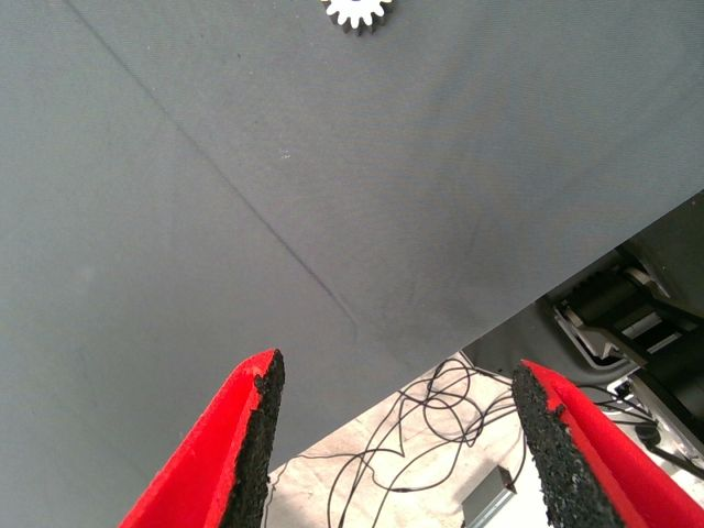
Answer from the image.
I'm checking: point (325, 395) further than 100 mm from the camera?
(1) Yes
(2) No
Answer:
(1) Yes
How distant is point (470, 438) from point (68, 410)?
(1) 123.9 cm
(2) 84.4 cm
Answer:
(1) 123.9 cm
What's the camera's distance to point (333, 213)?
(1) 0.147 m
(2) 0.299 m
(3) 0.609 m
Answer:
(2) 0.299 m
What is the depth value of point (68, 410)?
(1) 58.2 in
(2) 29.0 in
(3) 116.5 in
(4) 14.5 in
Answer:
(4) 14.5 in
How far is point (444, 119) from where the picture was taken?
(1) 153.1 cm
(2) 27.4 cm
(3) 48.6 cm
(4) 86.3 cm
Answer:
(2) 27.4 cm
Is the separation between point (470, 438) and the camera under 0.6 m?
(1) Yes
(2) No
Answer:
(2) No
